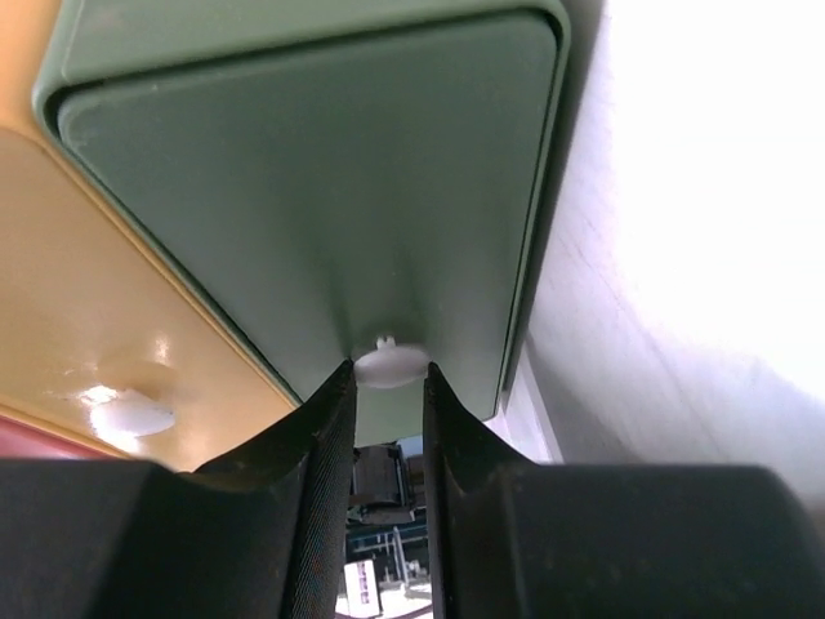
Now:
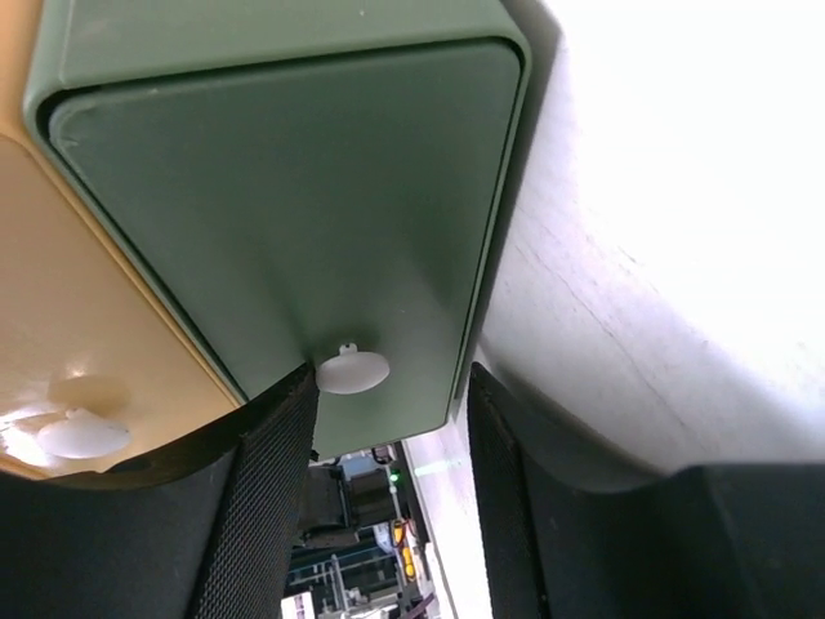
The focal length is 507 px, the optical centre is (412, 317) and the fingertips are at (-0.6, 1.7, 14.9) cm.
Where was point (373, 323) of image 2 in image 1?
[415, 315]
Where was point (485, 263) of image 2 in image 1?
[528, 253]
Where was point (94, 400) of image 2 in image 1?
[140, 381]
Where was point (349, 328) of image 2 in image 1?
[390, 320]
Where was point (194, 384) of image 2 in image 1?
[234, 372]
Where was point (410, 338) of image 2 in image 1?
[454, 331]
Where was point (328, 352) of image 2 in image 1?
[367, 346]
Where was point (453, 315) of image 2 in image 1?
[497, 307]
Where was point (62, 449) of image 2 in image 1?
[113, 427]
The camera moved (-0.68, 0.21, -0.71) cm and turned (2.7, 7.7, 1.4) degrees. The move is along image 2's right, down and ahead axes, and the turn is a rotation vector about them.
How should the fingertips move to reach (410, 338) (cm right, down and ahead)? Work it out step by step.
In image 1: (454, 331)
Lens distortion: small
Corrected for the turn = (454, 331) rotated by (-2.7, -7.7, -1.4) degrees = (386, 355)
Parallax in x = 386 - 410 = -24 px
Pixels from centre = 386 - 412 = -26 px
Depth = (focal length * move right - pixels from centre * move ahead) / parallax = (507 * (-0.68) - (-26) * (-0.71)) / (-24) = (-344.76 - 18.46) / (-24) = -363.22 / (-24) = 15.1 cm
Right of the camera = (x - centre x) * depth / focal length = (410 - 412) * 15.1 / 507 = -0.1 cm
Down from the camera = (y - centre y) * depth / focal length = (338 - 317) * 15.1 / 507 = 0.6 cm
From the fingertips = (right, down, depth) - fingertips = (-0.1, 0.6, 15.1) - (-0.6, 1.7, 14.9) = (0.5, -1.1, 0.2) cm
Would the fingertips close on that exact spot? maybe
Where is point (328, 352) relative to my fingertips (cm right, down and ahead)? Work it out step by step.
In image 1: (367, 346)
Lens distortion: small
Corrected for the turn = (367, 346) rotated by (-2.7, -7.7, -1.4) degrees = (298, 373)
Parallax in x = 298 - 328 = -30 px
Pixels from centre = 298 - 412 = -114 px
Depth = (focal length * move right - pixels from centre * move ahead) / parallax = (507 * (-0.68) - (-114) * (-0.71)) / (-30) = (-344.76 - 80.94) / (-30) = -425.7 / (-30) = 14.2 cm
Right of the camera = (x - centre x) * depth / focal length = (328 - 412) * 14.2 / 507 = -2.4 cm
Down from the camera = (y - centre y) * depth / focal length = (352 - 317) * 14.2 / 507 = 1.0 cm
From the fingertips = (right, down, depth) - fingertips = (-2.4, 1.0, 14.2) - (-0.6, 1.7, 14.9) = (-1.8, -0.7, -0.7) cm
Would the fingertips close on that exact spot? yes
